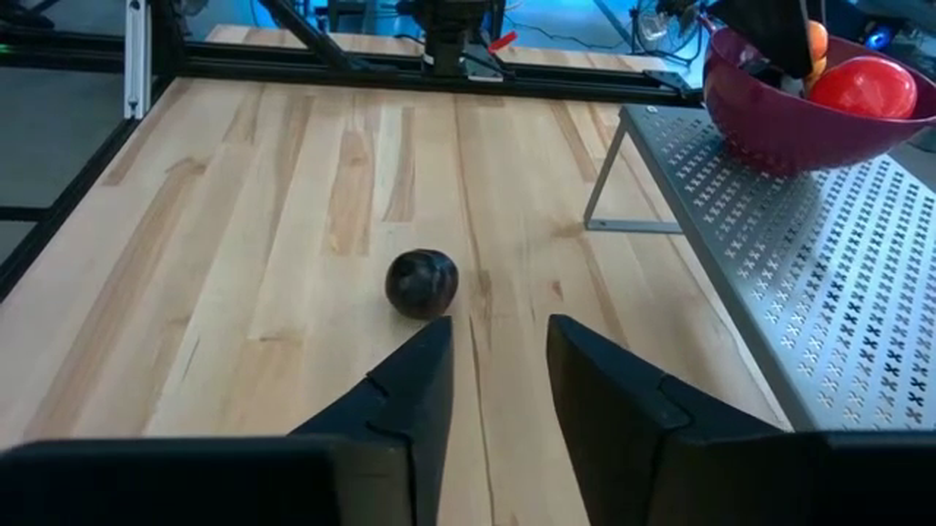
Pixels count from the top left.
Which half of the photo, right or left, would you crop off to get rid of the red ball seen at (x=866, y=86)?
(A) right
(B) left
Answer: A
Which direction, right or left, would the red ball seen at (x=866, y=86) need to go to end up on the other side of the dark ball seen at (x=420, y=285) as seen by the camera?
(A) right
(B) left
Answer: B
